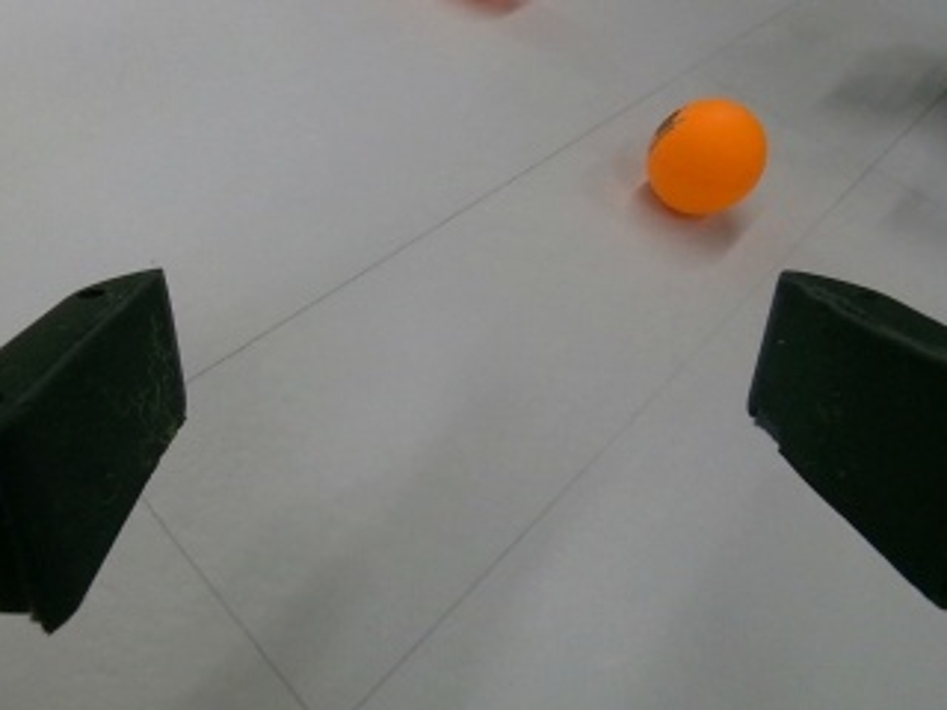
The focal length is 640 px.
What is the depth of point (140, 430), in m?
0.083
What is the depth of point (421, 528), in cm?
16.1
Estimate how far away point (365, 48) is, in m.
0.284
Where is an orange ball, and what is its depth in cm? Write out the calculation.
Position in the image: (705, 152)
Edge pixels: (649, 156), (764, 156)
Span in the image = 764 − 649 = 115 px
True span ≈ 3.8 cm
Distance from the camera = focal length × true span / span in the image = 640 × 3.8 / 115 = 21.1 cm
